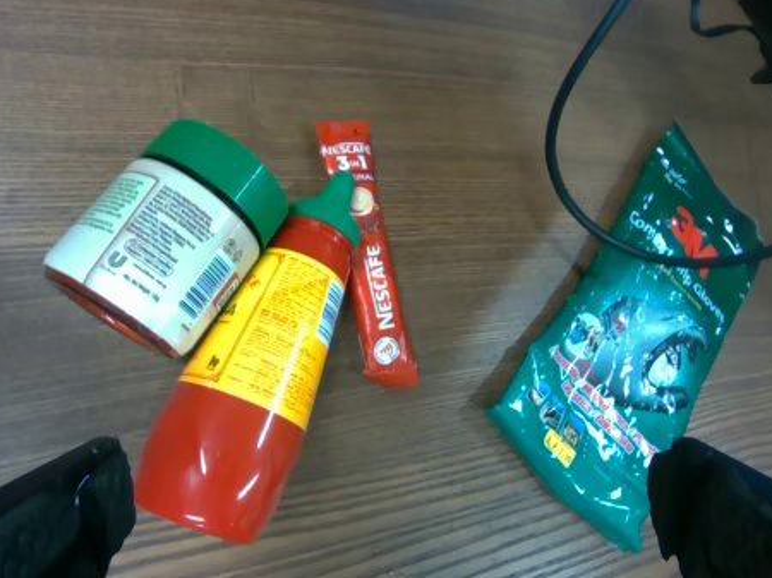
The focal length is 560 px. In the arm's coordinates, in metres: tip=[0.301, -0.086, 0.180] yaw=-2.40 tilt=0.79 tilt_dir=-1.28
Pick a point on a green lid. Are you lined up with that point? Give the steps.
Green lid: pixel (189, 143)
Where the gripper would land if lowered vertically: (254, 431)
Gap right in the image ≈ -0.035 m
Gap up in the image ≈ 0.112 m
Image right, in the arm's axes = (cos(yaw), sin(yaw)) = (cos(-2.40), sin(-2.40)) = (-0.737, -0.675)
Image up, in the arm's axes = (-sin(yaw), cos(yaw)) = (0.675, -0.737)
Move = gap right * image right + gap up * image up = -0.035 * (-0.737, -0.675) + 0.112 * (0.675, -0.737) = (0.101, -0.059) m
Goal = tip + move = (0.301, -0.086) + (0.101, -0.059) = (0.402, -0.145) m
Distance to move = sqrt(0.101^2 + (-0.059)^2) = 0.117 m
Lined up (within 0.02 m)? 0.117 >= 0.02, so no
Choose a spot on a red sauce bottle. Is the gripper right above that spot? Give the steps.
Red sauce bottle: pixel (220, 451)
Where the gripper would land if lowered vertically: (254, 431)
Gap right in the image ≈ -0.012 m
Gap up in the image ≈ -0.008 m
Image right, in the arm's axes = (cos(yaw), sin(yaw)) = (cos(-2.40), sin(-2.40)) = (-0.737, -0.675)
Image up, in the arm's axes = (-sin(yaw), cos(yaw)) = (0.675, -0.737)
Move = gap right * image right + gap up * image up = -0.012 * (-0.737, -0.675) + (-0.008) * (0.675, -0.737) = (0.003, 0.014) m
Goal = tip + move = (0.301, -0.086) + (0.003, 0.014) = (0.304, -0.072) m
Distance to move = sqrt(0.003^2 + 0.014^2) = 0.014 m
Lined up (within 0.02 m)? 0.014 < 0.02, so yes
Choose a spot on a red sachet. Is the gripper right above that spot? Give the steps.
Red sachet: pixel (342, 134)
Where the gripper would land if lowered vertically: (254, 431)
Gap right in the image ≈ 0.045 m
Gap up in the image ≈ 0.159 m
Image right, in the arm's axes = (cos(yaw), sin(yaw)) = (cos(-2.40), sin(-2.40)) = (-0.737, -0.675)
Image up, in the arm's axes = (-sin(yaw), cos(yaw)) = (0.675, -0.737)
Move = gap right * image right + gap up * image up = 0.045 * (-0.737, -0.675) + 0.159 * (0.675, -0.737) = (0.074, -0.148) m
Goal = tip + move = (0.301, -0.086) + (0.074, -0.148) = (0.375, -0.234) m
Distance to move = sqrt(0.074^2 + (-0.148)^2) = 0.165 m
Lined up (within 0.02 m)? 0.165 >= 0.02, so no
